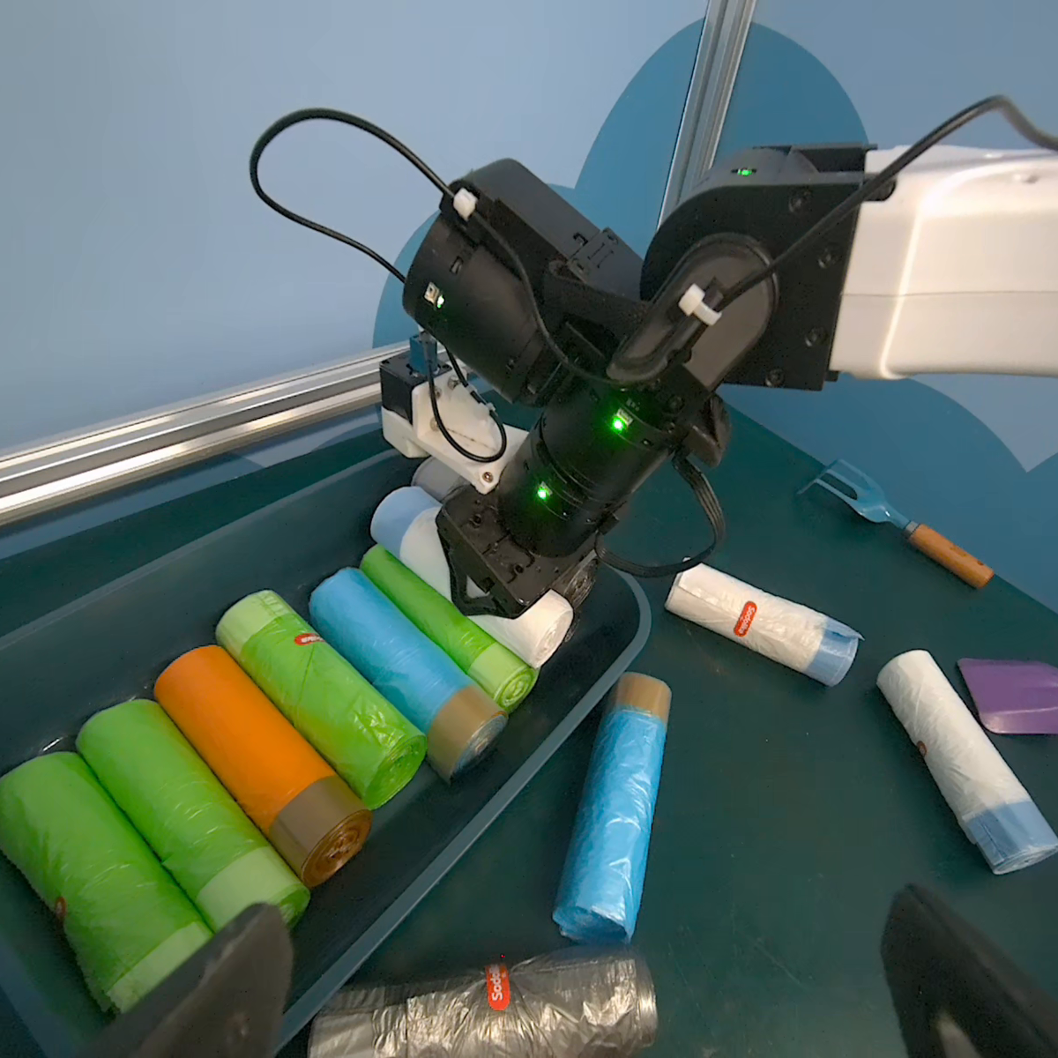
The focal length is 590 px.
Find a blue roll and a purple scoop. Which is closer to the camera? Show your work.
Blue roll: pixel (599, 897), depth ≈ 30.1 cm
Purple scoop: pixel (1027, 699), depth ≈ 47.3 cm
Compare the depths: 30.1 < 47.3
Answer: blue roll
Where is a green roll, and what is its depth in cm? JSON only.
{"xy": [134, 927], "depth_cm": 25.7}
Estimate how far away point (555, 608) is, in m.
0.36
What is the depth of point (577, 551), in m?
0.31
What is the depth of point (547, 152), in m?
0.55
